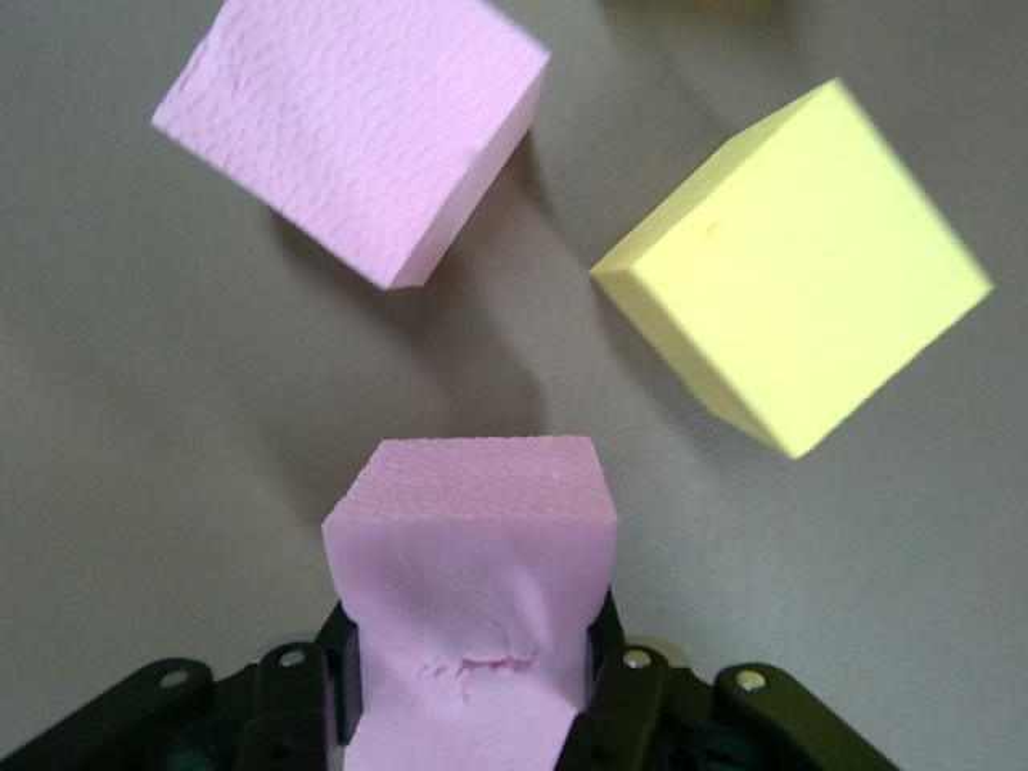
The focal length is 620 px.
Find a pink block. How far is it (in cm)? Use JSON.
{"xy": [469, 546], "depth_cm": 12.3}
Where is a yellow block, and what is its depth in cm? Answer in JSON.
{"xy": [797, 272], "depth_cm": 14.0}
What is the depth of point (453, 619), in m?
0.126
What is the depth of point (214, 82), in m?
0.127
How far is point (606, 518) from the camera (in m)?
0.123
